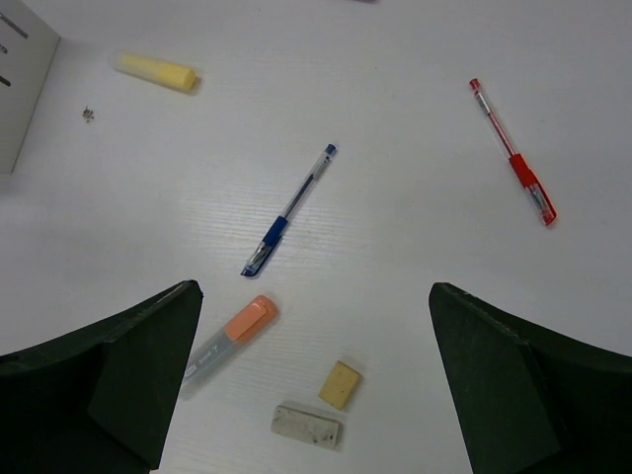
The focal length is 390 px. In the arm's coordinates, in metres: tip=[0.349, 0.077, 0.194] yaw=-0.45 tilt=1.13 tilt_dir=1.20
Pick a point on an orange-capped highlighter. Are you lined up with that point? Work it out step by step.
Orange-capped highlighter: pixel (229, 335)
Spot straight below the gripper: (357, 317)
Gap right in the picture ≈ -0.110 m
Gap up in the picture ≈ -0.014 m
Picture right, in the arm's axes = (cos(yaw), sin(yaw)) = (cos(-0.45), sin(-0.45)) = (0.900, -0.435)
Picture up, in the arm's axes = (-sin(yaw), cos(yaw)) = (0.435, 0.900)
Move = gap right × picture right + gap up × picture up = -0.110 × (0.900, -0.435) + (-0.014) × (0.435, 0.900) = (-0.105, 0.035) m
Goal = tip + move = (0.349, 0.077) + (-0.105, 0.035) = (0.244, 0.112) m
Length of the move = √((-0.105)² + 0.035²) = 0.111 m
Lined up (within 0.02 m)? 0.111 ≥ 0.02, so no
